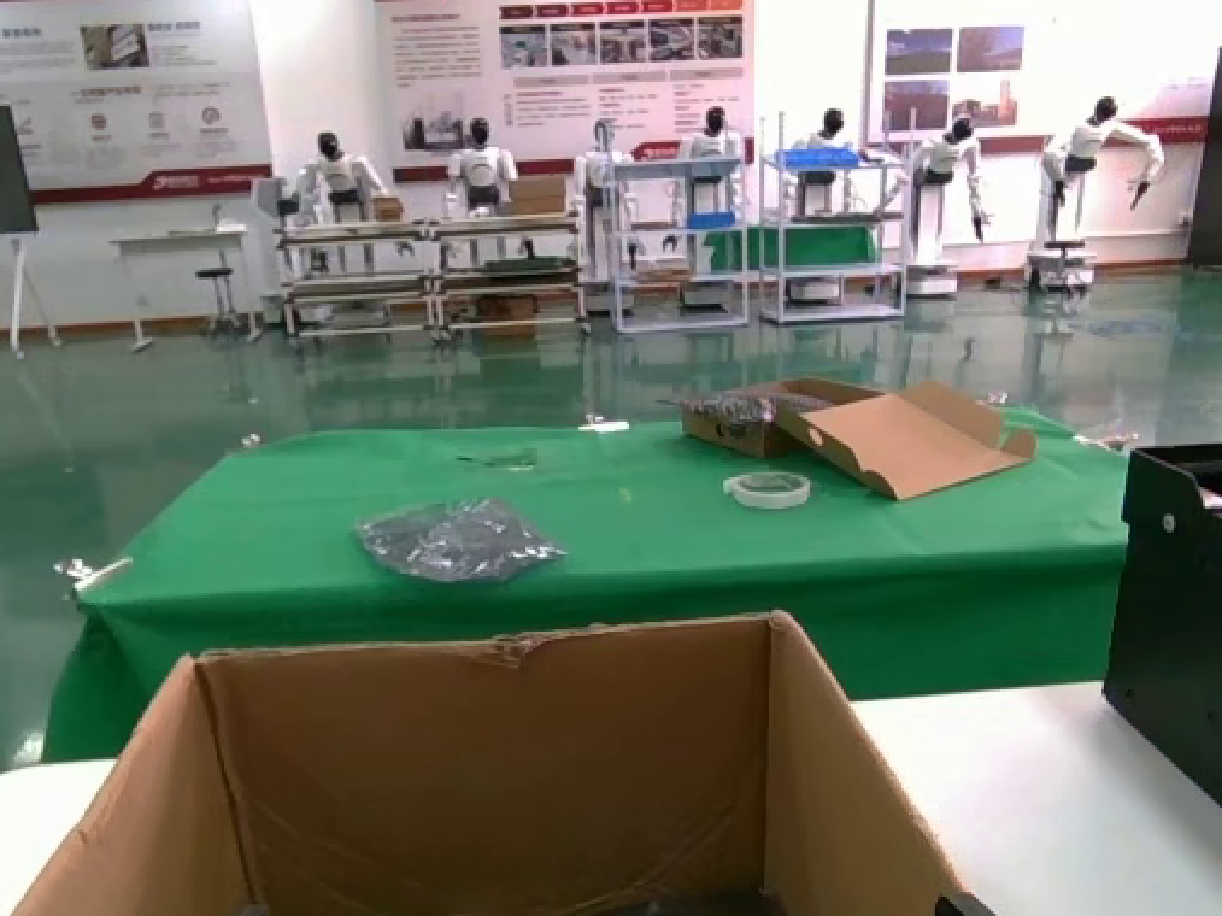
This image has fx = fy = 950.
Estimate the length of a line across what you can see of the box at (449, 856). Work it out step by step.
Actual size ≈ 24.5 cm
Endpoints: (57, 852), (946, 863)
Size in pixels = √((946 - 57)² + (863 - 852)²) = 889 px
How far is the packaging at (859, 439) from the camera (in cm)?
118.5
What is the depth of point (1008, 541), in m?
0.912
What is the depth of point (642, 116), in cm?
692.1
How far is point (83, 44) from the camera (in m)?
6.190
